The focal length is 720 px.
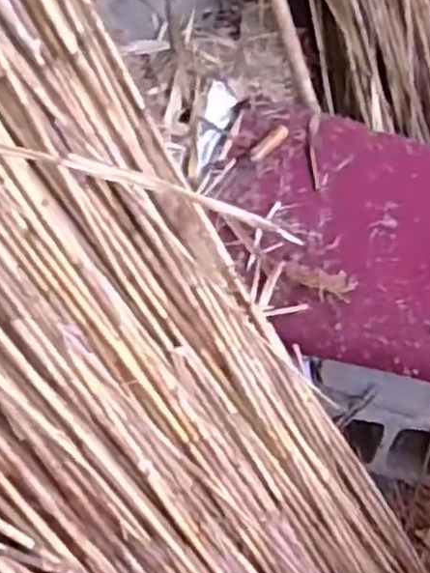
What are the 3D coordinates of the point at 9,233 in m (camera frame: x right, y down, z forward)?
(-0.182, -0.046, 0.658)

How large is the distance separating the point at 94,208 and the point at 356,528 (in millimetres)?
659

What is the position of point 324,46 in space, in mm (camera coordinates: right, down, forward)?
(263, -571, 1757)

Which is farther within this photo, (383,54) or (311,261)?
(383,54)

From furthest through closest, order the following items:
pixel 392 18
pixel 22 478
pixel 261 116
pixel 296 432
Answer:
pixel 392 18 → pixel 261 116 → pixel 296 432 → pixel 22 478

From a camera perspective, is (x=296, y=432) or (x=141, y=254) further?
(x=296, y=432)

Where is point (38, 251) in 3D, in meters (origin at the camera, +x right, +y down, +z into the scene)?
(-0.163, -0.031, 0.684)

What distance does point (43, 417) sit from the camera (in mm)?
656

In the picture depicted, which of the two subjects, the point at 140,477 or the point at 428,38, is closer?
the point at 140,477

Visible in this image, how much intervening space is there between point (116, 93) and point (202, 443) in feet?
1.332

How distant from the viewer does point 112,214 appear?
30.07 inches

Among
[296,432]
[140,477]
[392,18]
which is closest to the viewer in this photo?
[140,477]

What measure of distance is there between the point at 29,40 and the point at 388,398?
2.674 feet

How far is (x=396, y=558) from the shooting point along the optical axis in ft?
3.777

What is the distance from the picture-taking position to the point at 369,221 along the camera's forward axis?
1.203 metres

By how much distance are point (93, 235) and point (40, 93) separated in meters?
0.142

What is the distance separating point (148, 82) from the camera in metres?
1.375

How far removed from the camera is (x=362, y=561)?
1101mm

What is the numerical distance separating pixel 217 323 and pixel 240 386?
0.296ft

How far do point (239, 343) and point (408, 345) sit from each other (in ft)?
0.942

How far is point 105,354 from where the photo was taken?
749 millimetres

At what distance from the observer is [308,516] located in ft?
3.276

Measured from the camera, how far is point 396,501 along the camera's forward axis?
1534mm
